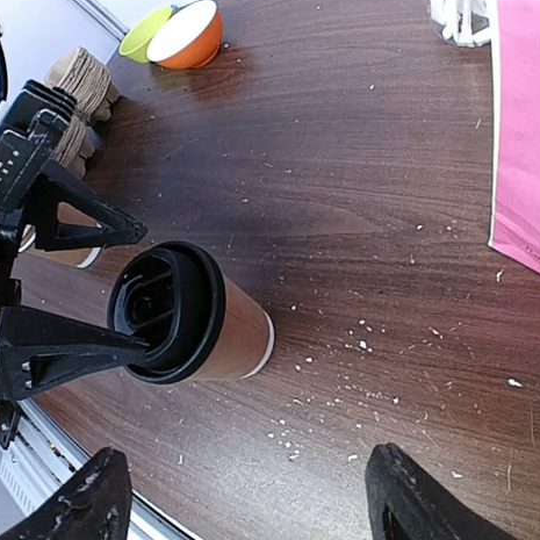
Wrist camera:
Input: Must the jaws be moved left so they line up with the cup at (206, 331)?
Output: Yes.
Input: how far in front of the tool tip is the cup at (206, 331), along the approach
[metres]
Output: I'd say 0.118 metres.
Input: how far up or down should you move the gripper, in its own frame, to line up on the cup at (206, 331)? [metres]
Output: It's 0.034 metres down.
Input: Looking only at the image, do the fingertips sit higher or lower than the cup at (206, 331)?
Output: The fingertips are lower in the image.
